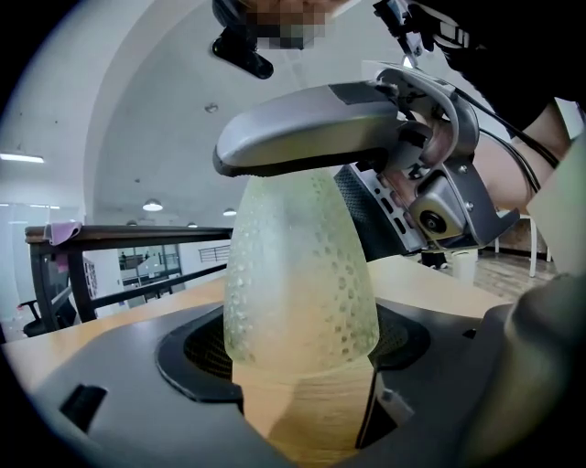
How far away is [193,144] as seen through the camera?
7.877 ft

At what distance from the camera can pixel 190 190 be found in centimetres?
387.4

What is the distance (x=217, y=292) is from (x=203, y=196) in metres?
5.342

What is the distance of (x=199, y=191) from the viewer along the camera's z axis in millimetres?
4100

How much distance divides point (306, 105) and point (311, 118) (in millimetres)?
10

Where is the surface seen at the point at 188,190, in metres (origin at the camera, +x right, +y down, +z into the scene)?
(-3.579, -1.427, 3.808)

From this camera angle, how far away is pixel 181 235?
0.540 m

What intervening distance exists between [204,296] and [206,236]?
1.410 ft

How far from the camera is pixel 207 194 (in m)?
4.425

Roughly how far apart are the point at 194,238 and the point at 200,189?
464.6 centimetres

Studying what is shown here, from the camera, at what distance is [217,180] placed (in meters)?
3.972

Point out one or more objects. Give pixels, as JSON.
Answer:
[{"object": "cup", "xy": [298, 275]}]

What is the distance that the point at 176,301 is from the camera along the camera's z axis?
0.316 metres

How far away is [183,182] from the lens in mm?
3369

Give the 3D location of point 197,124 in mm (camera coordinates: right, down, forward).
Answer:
(-1967, -2176, 1978)
